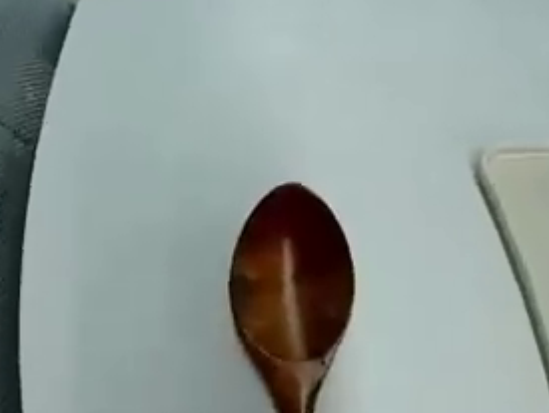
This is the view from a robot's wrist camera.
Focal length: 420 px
**Question:** What depth does the camera see point <48, 318> at?
**Answer:** About 141mm.

**Question:** What depth does the camera see point <320, 72> at?
**Answer:** About 204mm.

**Question:** What depth does the camera see point <42, 16> at?
**Answer:** About 263mm.

**Question:** What depth does the camera see point <458, 40> at?
**Answer:** About 224mm.

